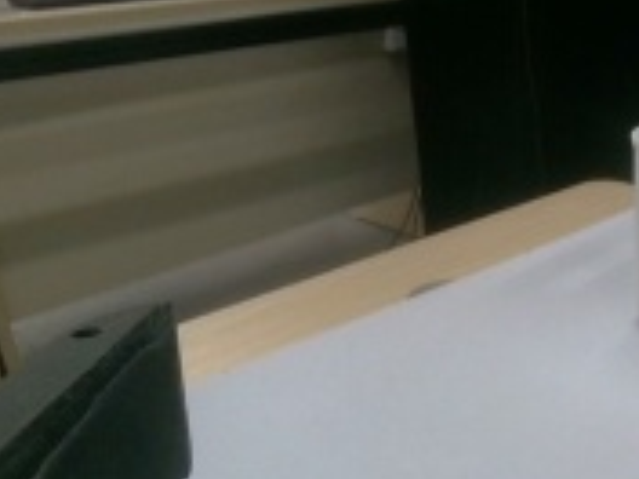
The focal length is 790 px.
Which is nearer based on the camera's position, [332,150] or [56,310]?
[56,310]

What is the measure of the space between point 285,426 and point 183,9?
1.109 metres

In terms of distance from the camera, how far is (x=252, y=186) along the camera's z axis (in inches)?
64.58

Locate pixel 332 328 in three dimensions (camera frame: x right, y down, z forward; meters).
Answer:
(0.008, 0.049, 0.433)

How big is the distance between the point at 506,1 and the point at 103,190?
2.527ft

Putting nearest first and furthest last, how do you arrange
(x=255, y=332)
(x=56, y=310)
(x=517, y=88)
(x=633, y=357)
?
(x=633, y=357)
(x=255, y=332)
(x=517, y=88)
(x=56, y=310)

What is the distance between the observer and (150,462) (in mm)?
91

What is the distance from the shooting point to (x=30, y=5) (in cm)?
147.3

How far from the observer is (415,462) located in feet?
0.952

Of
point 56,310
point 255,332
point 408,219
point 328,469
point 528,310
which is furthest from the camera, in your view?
point 408,219

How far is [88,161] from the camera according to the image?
4.758 ft

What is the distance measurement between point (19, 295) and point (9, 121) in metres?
0.295

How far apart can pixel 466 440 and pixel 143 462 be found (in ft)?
0.750

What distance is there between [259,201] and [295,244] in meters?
0.145

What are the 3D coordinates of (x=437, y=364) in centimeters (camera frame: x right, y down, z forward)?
(5.4, 5.7, 35.2)

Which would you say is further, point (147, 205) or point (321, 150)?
point (321, 150)

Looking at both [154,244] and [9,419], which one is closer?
[9,419]

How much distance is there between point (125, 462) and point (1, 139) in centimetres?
137.5

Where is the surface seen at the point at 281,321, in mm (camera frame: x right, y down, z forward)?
(-20, 46, 450)

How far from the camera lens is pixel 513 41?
131.6 cm

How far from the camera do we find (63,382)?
81 millimetres

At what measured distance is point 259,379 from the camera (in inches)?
14.02

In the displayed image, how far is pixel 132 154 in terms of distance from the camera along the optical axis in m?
1.489
